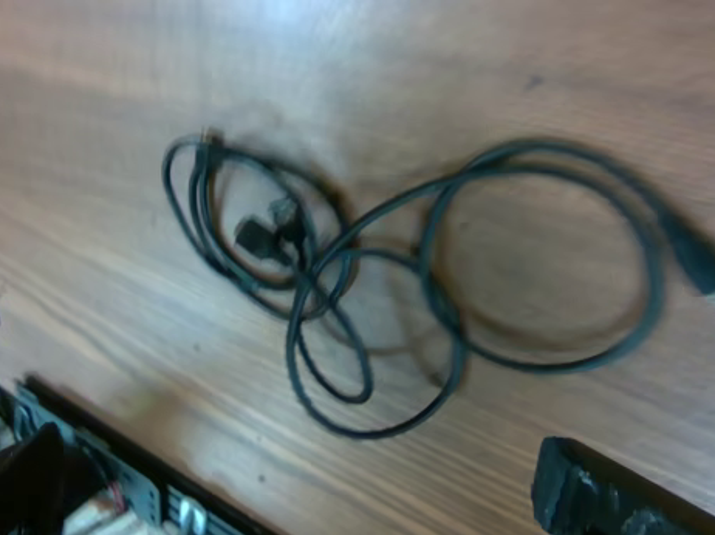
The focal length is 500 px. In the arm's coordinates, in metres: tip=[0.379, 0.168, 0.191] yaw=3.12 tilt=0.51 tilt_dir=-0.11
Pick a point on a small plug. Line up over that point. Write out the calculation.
Small plug: at (708, 268)
Spot straight below the gripper: (497, 217)
Offset right in the image ≈ 0.090 m
Offset up in the image ≈ -0.007 m
Image right, in the arm's axes = (cos(yaw), sin(yaw)) = (cos(3.12), sin(3.12)) = (-1.000, 0.022)
Image up, in the arm's axes = (-sin(yaw), cos(yaw)) = (-0.022, -1.000)
Move = offset right · image right + offset up · image up = 0.090 · (-1.000, 0.022) + (-0.007) · (-0.022, -1.000) = (-0.090, 0.009) m
Target = tip + move = (0.379, 0.168) + (-0.090, 0.009) = (0.289, 0.177) m
Length of the move = √((-0.090)² + 0.009²) = 0.090 m
Lined up before the move (within 0.02 m)? 0.090 ≥ 0.02, so no
